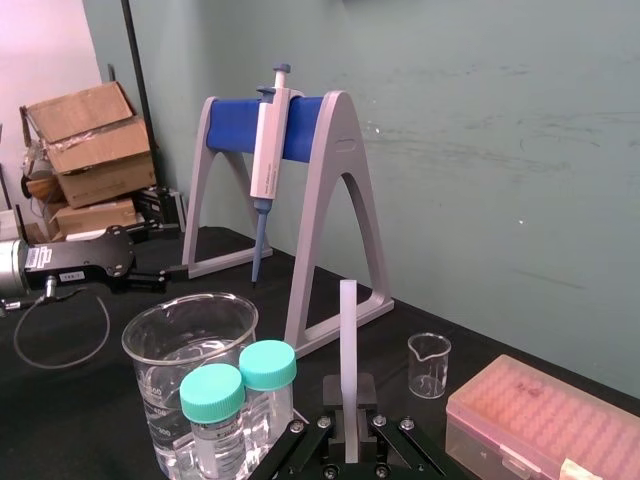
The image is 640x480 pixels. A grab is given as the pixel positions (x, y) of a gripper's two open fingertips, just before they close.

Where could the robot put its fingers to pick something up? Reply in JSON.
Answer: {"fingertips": [[395, 366], [459, 375]]}

